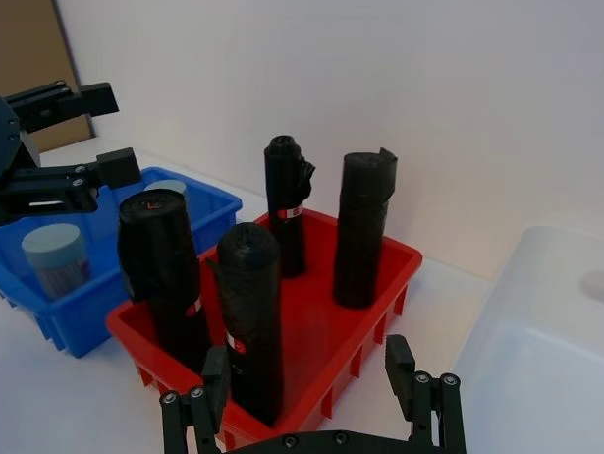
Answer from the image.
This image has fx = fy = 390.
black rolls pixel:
252,315
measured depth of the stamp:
stamp not found
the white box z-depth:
0.38 metres
